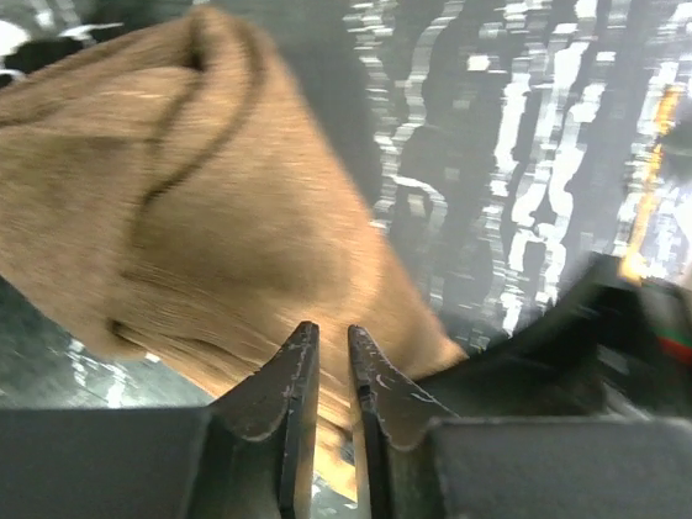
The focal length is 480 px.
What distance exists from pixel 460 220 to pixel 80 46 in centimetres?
17.2

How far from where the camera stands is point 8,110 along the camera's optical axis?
0.319ft

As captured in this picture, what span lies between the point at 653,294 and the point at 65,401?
180 millimetres

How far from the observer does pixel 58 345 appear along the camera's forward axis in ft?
0.411

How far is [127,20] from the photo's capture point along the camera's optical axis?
0.365 ft

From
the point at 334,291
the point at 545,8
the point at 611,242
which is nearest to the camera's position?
the point at 334,291

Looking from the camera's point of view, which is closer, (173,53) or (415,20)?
(173,53)

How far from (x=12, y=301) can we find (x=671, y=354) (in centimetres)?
17.6

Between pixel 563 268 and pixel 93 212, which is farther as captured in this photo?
pixel 563 268

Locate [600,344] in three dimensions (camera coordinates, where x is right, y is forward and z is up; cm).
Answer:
(8.7, 16.3, -2.9)

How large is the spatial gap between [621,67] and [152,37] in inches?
11.23

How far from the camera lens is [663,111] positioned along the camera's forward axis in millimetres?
364

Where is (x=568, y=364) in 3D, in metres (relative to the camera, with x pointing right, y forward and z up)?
(0.079, 0.170, -0.037)

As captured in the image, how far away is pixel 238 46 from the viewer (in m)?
0.121

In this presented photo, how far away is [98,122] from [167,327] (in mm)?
55

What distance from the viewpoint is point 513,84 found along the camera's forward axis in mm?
223

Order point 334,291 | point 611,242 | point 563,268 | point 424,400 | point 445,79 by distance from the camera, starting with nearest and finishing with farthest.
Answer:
1. point 424,400
2. point 334,291
3. point 445,79
4. point 563,268
5. point 611,242

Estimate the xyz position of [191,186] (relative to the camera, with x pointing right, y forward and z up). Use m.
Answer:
(-0.039, 0.122, 0.018)

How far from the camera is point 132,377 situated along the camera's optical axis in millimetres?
143

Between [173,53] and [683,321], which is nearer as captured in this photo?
[173,53]

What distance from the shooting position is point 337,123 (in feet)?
0.534

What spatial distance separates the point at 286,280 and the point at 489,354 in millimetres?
89

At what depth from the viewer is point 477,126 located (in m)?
0.216
